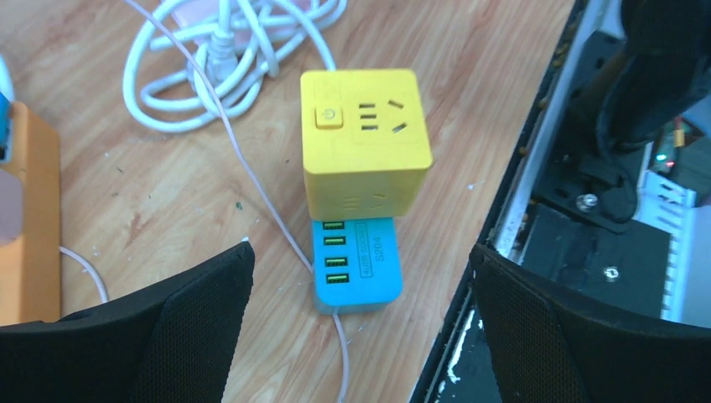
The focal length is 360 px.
1. will need to grip the yellow cube socket at [364, 126], how wide is it
5.8 cm
